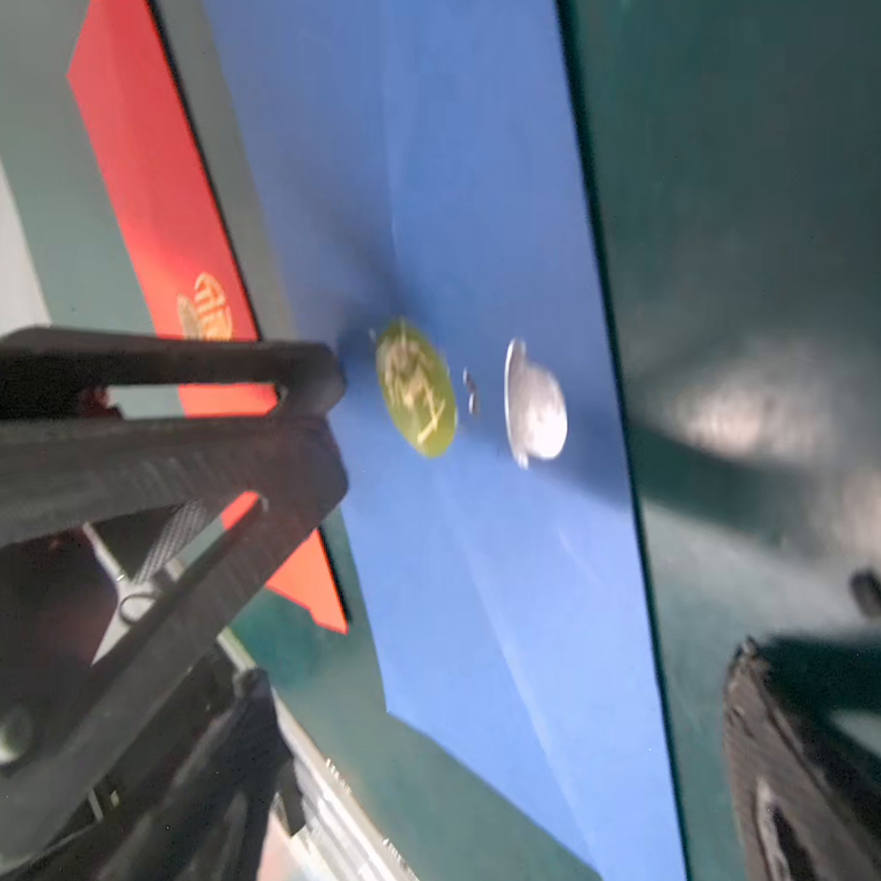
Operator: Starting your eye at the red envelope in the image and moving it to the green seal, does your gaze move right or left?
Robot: right
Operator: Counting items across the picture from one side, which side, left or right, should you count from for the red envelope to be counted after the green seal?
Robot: right
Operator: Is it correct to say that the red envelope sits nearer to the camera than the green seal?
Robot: no
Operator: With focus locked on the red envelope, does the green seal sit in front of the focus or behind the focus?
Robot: in front of the focus
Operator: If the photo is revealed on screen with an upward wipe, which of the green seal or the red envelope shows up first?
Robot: the green seal
